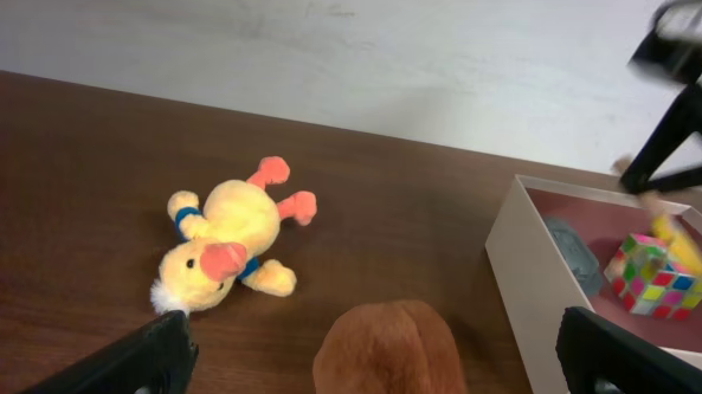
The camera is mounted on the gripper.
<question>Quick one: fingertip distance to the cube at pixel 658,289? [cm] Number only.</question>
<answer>36</answer>
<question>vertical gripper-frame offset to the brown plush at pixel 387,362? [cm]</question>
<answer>down: 8</answer>
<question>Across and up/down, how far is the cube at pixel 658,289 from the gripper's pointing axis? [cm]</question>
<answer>right: 26; down: 16</answer>
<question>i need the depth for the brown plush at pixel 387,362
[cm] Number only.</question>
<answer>19</answer>
